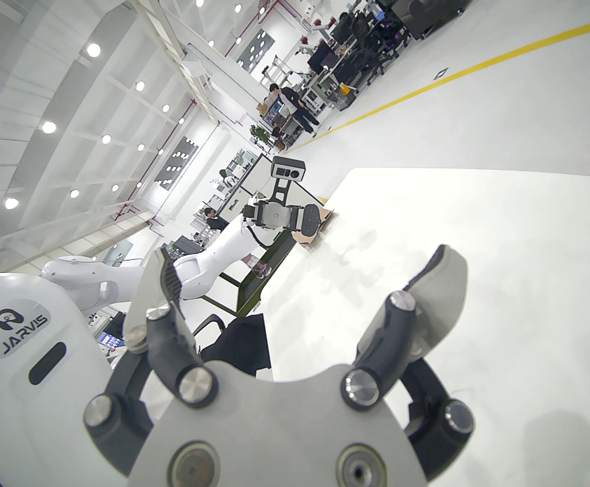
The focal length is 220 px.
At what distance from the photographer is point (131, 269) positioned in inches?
20.94

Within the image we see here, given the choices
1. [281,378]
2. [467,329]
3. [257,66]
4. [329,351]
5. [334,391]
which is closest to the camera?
[334,391]

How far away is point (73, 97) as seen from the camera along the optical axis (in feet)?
12.114

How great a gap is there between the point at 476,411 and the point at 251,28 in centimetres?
847.0

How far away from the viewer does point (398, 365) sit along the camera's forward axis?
0.061 metres

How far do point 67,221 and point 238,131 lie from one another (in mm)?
4737

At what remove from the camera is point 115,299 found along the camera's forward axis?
1.644 feet

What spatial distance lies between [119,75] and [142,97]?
846mm

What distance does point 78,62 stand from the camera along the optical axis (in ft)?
11.519

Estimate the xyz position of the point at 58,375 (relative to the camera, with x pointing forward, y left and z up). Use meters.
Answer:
(0.270, 0.322, -0.201)

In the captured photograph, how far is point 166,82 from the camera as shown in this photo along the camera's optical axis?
554.7 centimetres

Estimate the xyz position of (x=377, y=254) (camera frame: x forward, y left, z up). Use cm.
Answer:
(46.4, -18.6, -4.7)

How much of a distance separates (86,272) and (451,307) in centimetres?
62.3

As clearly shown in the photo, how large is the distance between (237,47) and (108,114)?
4.081 m

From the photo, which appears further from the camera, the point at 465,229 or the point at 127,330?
the point at 465,229

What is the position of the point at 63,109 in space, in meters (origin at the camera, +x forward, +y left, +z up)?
(3.651, 4.139, 2.230)

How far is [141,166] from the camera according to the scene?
6171 millimetres

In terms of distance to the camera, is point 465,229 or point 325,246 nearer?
point 465,229

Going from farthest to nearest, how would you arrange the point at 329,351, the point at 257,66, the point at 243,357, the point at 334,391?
the point at 257,66 > the point at 243,357 > the point at 329,351 > the point at 334,391

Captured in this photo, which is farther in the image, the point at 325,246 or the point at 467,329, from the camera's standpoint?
the point at 325,246

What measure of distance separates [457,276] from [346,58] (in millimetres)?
4725

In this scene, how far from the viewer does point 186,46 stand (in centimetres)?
503.6

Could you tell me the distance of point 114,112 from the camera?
15.065 feet
